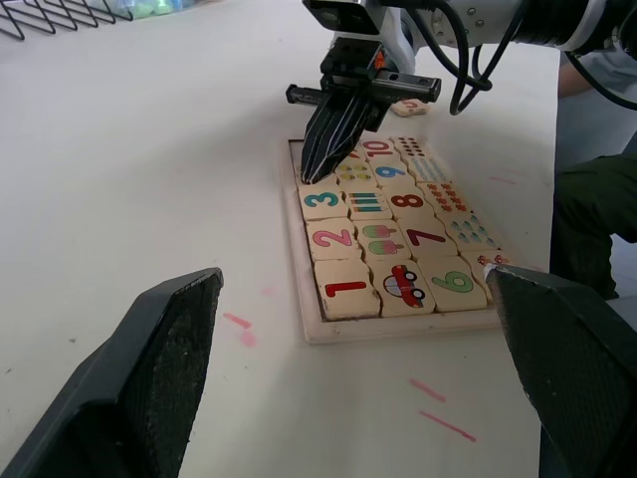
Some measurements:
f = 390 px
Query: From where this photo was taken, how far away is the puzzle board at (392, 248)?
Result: 22.0 centimetres
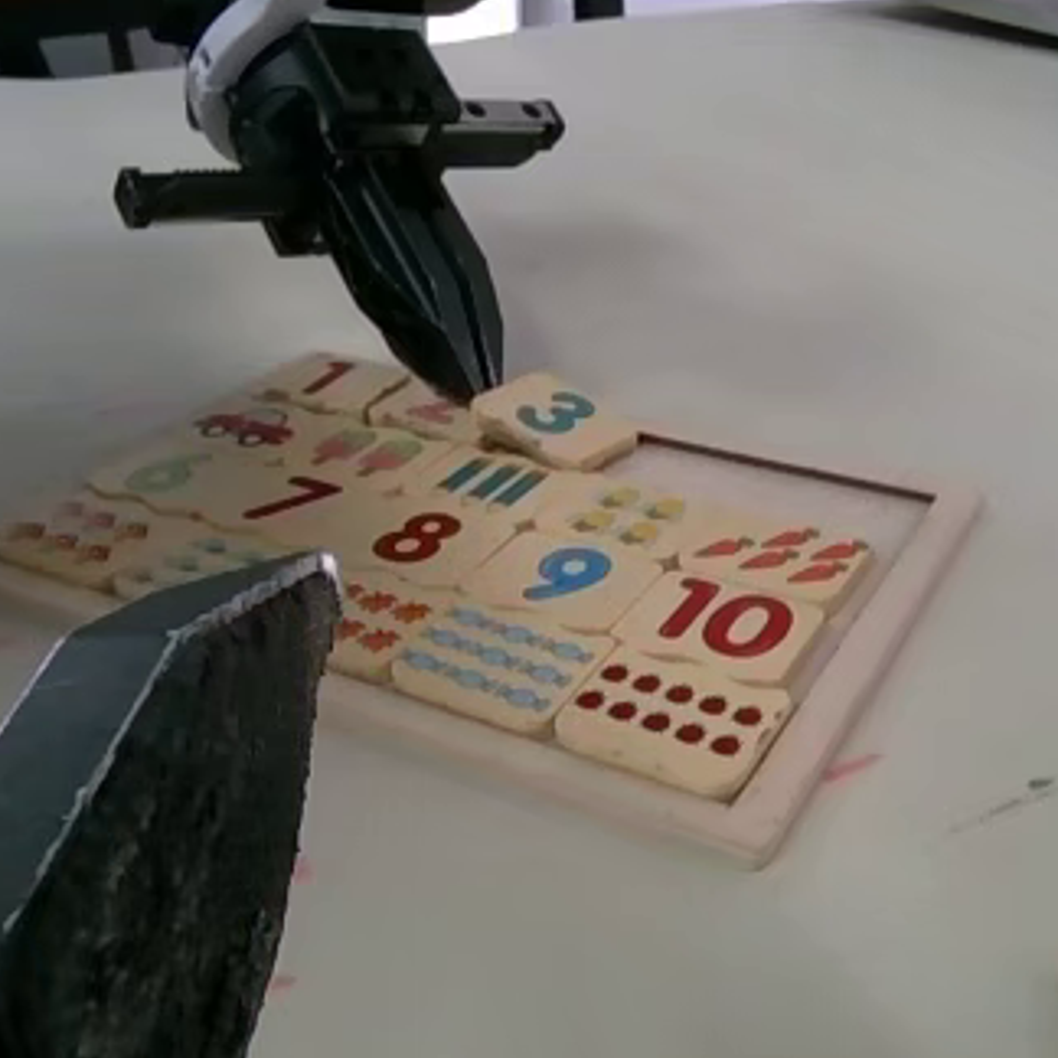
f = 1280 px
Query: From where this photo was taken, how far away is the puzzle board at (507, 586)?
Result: 25.9 centimetres
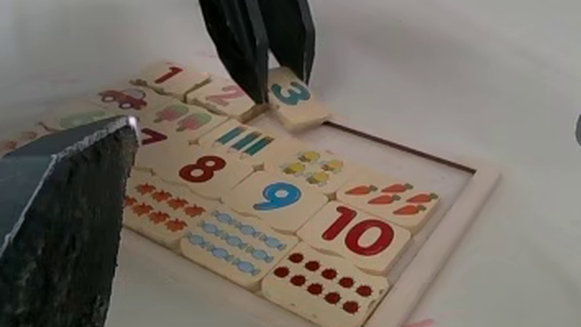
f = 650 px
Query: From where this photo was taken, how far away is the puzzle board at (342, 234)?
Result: 23.1 centimetres
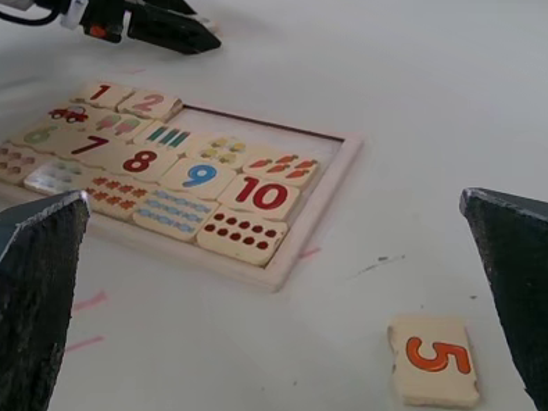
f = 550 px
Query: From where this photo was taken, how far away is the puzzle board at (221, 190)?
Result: 27.2 centimetres
